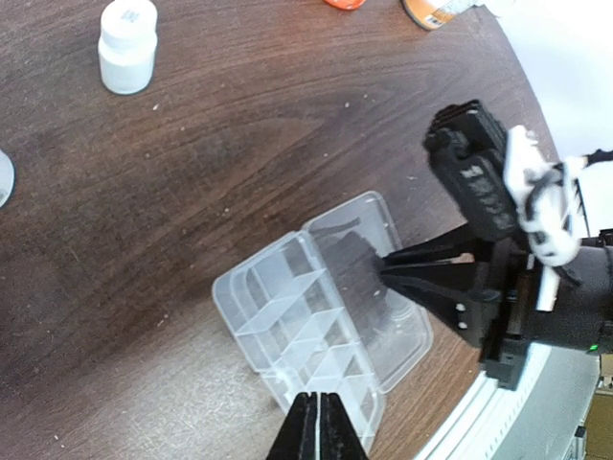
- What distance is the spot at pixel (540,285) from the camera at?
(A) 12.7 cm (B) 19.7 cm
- (A)
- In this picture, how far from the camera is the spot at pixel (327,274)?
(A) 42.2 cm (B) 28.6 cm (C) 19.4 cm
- (C)
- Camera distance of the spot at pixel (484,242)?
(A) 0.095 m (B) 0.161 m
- (B)
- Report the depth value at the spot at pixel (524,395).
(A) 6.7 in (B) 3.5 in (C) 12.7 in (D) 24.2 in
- (C)
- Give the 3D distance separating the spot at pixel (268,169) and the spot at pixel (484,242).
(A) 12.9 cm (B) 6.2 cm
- (A)
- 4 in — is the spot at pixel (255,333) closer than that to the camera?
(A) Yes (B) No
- (B)
